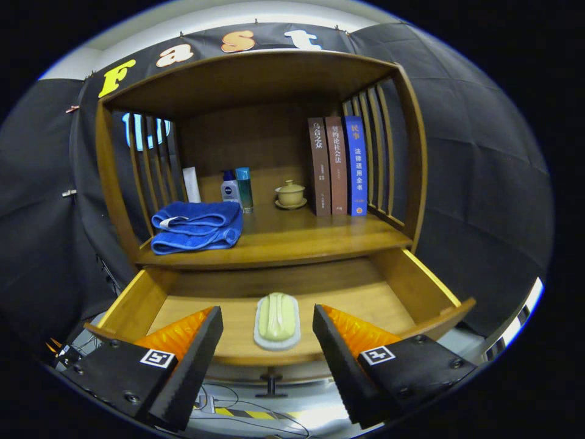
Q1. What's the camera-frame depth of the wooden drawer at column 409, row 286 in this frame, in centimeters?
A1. Roughly 29.0 centimeters from the viewpoint.

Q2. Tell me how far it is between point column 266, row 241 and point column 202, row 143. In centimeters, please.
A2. Somewhere around 42.7 centimeters.

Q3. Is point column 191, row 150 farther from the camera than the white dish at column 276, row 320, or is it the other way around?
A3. It would be point column 191, row 150.

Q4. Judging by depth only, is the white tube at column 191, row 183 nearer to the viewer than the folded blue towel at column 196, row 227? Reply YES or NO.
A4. NO

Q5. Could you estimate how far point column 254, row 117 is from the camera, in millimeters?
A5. It's about 518 millimeters away.

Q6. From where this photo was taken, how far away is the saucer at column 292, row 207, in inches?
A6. About 21.1 inches.

